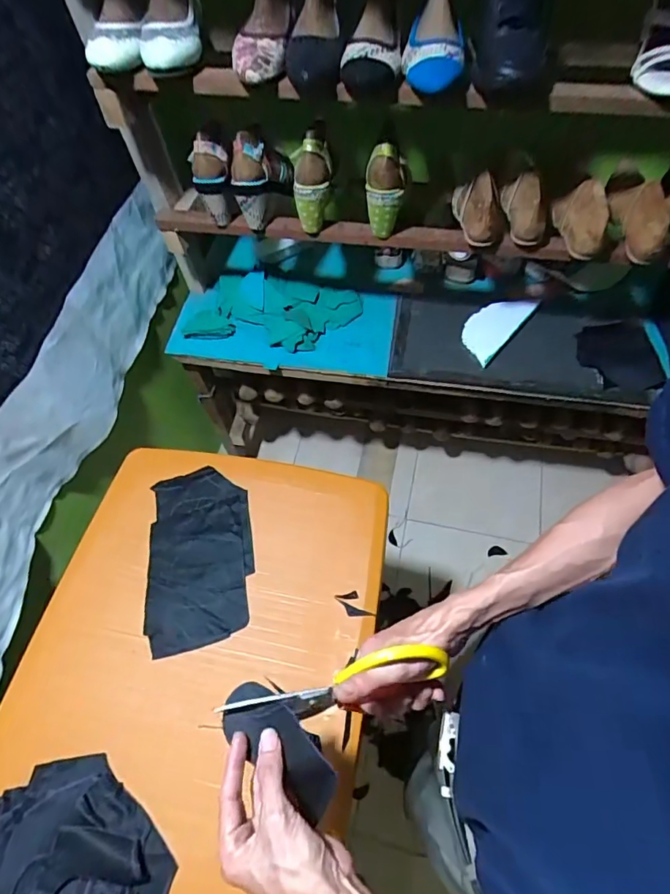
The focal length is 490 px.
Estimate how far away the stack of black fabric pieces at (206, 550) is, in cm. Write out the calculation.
Edge pixels: (206, 466), (193, 650)
True span parallel to the image plane ≈ 28.7 cm
Span in pixels = √((206 − 193)² + (650 − 466)²) = 184 px
Distance from the camera = focal length × true span ÷ span in pixels = 490 × 28.7 ÷ 184 = 76.4 cm
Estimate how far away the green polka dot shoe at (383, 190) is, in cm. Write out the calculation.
Edge pixels: (387, 141), (383, 240)
True span parallel to the image plane ≈ 17.2 cm
Span in pixels = √((387 − 383)² + (240 − 141)²) = 99 px
Distance from the camera = focal length × true span ÷ span in pixels = 490 × 17.2 ÷ 99 = 85.1 cm
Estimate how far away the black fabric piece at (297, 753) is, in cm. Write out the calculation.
Edge pixels: (231, 692), (334, 796)
True span parallel to the image plane ≈ 13.1 cm
Span in pixels = √((334 − 231)² + (796 − 692)²) = 146 px
Distance from the camera = focal length × true span ÷ span in pixels = 490 × 13.1 ÷ 146 = 44.0 cm
